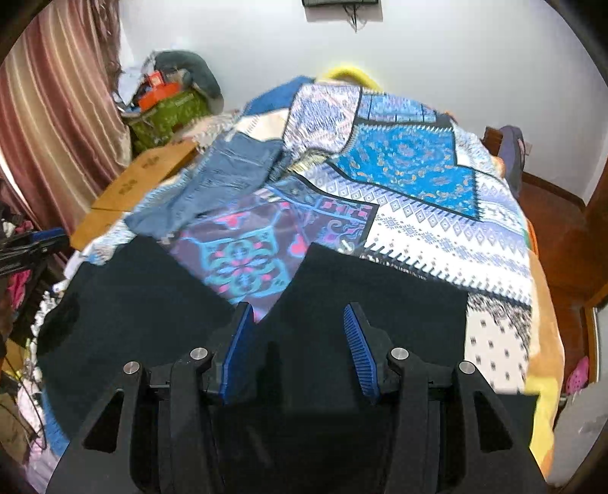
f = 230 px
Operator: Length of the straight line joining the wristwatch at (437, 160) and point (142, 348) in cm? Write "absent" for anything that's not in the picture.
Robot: absent
Operator: Point to the black pants, then give the depth in cm. Write "absent" for anything that's not in the picture.
Robot: (380, 296), 20.7 cm
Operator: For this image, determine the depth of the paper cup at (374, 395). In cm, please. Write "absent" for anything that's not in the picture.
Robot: absent
